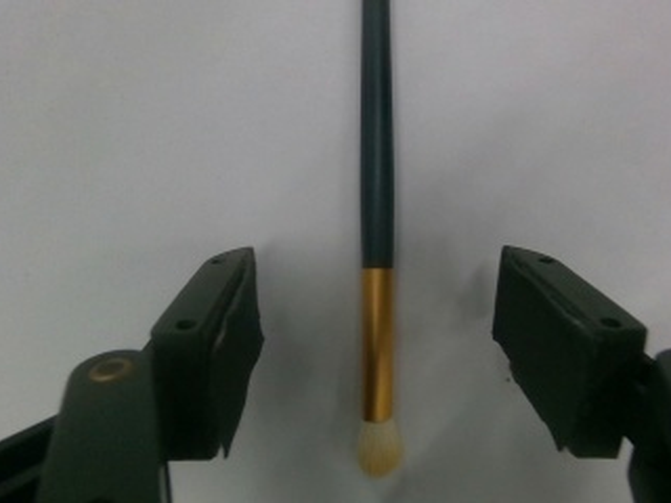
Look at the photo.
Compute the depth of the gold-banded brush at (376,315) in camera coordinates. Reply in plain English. The gold-banded brush at (376,315) appears at a camera distance of 4.3 inches.
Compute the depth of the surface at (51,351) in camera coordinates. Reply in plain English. The surface at (51,351) appears at a camera distance of 4.3 inches.
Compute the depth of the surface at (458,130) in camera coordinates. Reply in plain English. The surface at (458,130) appears at a camera distance of 4.4 inches.
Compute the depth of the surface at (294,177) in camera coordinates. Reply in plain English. The surface at (294,177) appears at a camera distance of 4.4 inches.
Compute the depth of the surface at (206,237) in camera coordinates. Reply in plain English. The surface at (206,237) appears at a camera distance of 4.4 inches.
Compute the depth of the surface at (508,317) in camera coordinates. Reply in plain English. The surface at (508,317) appears at a camera distance of 3.4 inches.
